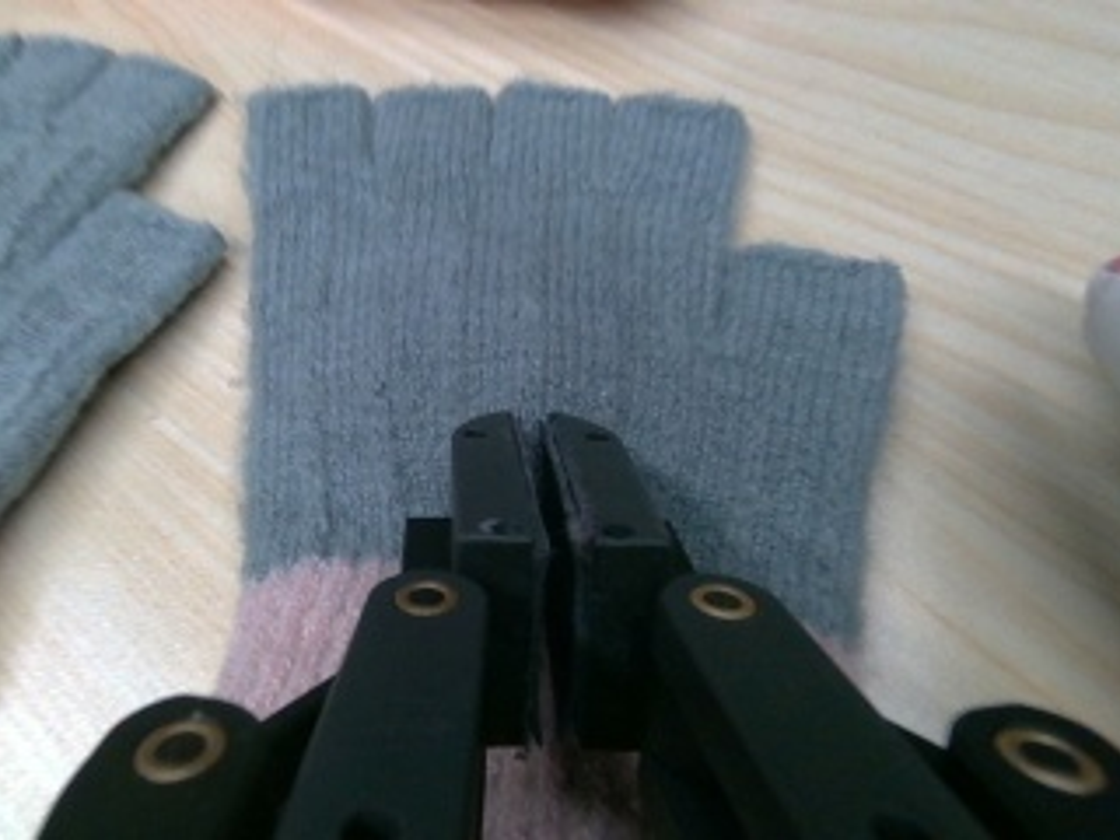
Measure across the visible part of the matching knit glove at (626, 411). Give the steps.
Real span ~ 9.6 cm
Endpoints: (252, 391), (885, 426)
Span in pixels = sqrt((885 - 252)**2 + (426 - 391)**2) = 634 px
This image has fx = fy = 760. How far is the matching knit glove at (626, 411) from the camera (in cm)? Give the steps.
Depth = focal length * real span / span in pixels = 760 * 9.6 / 634 = 11.5 cm
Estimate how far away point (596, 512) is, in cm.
7.7
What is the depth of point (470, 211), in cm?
13.4
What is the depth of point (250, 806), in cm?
5.3
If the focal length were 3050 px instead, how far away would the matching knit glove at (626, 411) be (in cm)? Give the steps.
Depth = focal length * real span / span in pixels = 3050 * 9.6 / 634 = 46.2 cm
